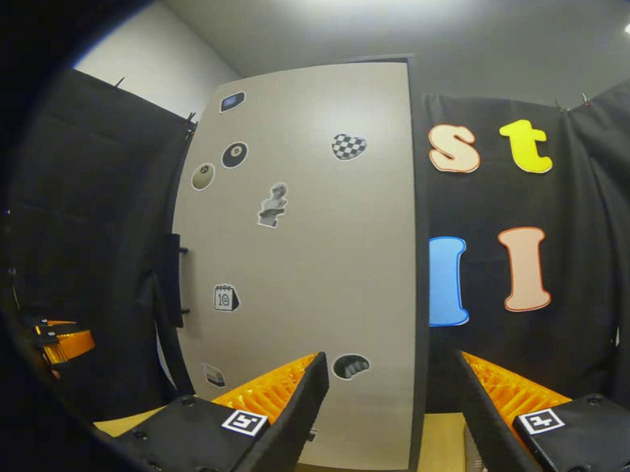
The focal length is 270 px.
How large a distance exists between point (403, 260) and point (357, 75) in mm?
304

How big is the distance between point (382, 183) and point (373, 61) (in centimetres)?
24.6

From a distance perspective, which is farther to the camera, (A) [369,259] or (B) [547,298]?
(B) [547,298]

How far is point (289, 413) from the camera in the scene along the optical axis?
0.262ft

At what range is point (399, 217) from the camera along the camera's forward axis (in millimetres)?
251

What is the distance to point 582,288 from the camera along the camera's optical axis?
46.0 cm

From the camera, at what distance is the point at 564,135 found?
55.0 cm

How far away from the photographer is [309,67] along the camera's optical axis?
0.349 meters

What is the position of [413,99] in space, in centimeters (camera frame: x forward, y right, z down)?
(26.3, 10.8, -19.7)

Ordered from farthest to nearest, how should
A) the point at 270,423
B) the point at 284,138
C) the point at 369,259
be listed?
the point at 284,138 > the point at 369,259 > the point at 270,423

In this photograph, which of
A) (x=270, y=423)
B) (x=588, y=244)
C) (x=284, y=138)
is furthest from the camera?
(x=588, y=244)

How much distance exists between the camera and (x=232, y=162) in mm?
357

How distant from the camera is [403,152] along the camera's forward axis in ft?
0.853

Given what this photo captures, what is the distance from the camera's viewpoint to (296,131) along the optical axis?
1.049 feet

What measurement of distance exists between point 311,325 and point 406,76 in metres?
0.382

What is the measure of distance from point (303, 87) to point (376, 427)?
1.760ft

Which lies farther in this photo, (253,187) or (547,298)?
(547,298)

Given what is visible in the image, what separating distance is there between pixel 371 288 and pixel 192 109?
8.020 ft

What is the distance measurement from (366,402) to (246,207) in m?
0.306

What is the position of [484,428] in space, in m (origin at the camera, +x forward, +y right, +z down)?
(0.058, 0.059, 0.088)

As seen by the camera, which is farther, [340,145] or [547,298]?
[547,298]

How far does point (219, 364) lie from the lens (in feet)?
1.029

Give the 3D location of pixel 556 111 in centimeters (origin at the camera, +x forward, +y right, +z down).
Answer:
(56.5, 88.5, -60.4)
